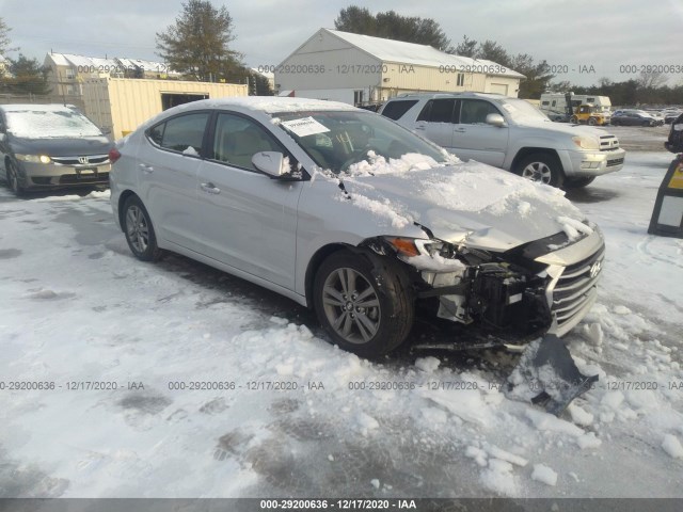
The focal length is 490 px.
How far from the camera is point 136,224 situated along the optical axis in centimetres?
525

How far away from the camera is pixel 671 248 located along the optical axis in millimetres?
5688

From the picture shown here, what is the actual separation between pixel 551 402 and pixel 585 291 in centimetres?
86

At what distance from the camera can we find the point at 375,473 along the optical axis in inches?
92.7

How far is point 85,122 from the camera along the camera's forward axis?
1034cm

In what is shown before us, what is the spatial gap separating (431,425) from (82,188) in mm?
9572

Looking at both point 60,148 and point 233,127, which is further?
point 60,148

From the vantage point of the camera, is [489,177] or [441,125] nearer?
[489,177]

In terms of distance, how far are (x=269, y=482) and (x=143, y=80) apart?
17.4 meters

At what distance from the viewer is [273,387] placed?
299cm

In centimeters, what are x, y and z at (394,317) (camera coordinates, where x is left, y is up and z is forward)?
(-33, -38, 302)

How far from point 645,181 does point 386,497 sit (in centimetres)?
1108

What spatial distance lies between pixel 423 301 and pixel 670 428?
4.93 ft

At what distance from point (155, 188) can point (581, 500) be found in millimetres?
4233

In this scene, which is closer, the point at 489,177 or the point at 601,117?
the point at 489,177

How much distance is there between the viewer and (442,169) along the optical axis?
13.1ft

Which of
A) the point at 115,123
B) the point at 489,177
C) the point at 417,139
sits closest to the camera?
the point at 489,177

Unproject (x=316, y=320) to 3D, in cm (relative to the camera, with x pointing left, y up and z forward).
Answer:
(20, -51, 387)

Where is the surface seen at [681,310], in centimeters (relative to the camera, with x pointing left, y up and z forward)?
(-284, -46, 408)

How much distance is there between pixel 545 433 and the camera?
2590 millimetres

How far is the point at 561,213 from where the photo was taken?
3502mm

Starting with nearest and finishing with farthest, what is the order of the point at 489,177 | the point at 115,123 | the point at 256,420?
the point at 256,420 < the point at 489,177 < the point at 115,123

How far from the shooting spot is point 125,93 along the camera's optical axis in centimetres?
1653
